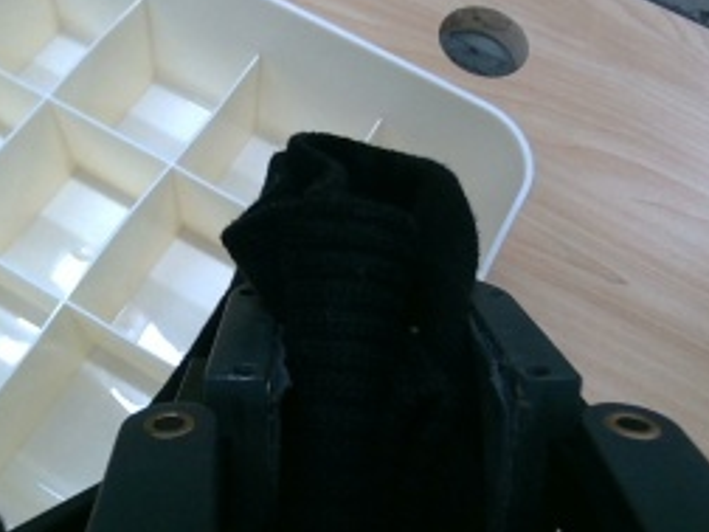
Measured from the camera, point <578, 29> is 35.2 centimetres away.
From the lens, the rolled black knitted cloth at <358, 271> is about 8.4 centimetres away.
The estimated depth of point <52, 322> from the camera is 19.8 centimetres.
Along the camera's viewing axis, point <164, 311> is 25.1 centimetres out.
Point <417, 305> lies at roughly 8.9 centimetres from the camera.
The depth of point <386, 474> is 8.0 centimetres.
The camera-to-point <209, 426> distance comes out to 6.8 centimetres.
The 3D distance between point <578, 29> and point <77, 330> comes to 30.5 centimetres.
